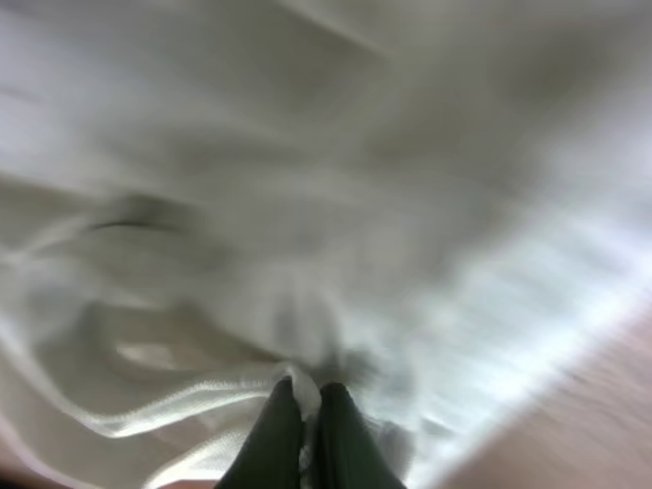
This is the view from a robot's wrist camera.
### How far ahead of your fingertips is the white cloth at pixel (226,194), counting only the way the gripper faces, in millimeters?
37

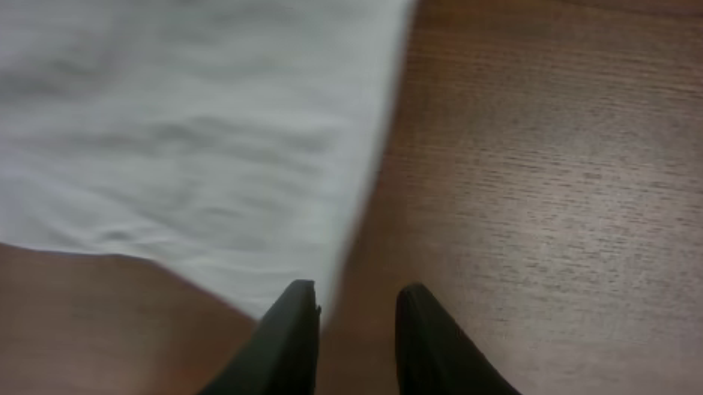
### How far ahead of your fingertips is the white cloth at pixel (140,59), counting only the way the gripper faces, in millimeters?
125

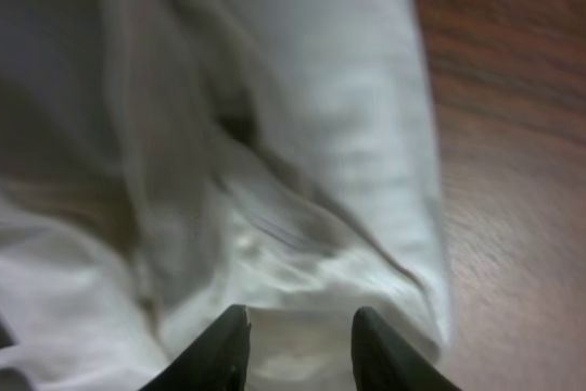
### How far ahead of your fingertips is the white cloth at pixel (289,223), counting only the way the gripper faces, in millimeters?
55

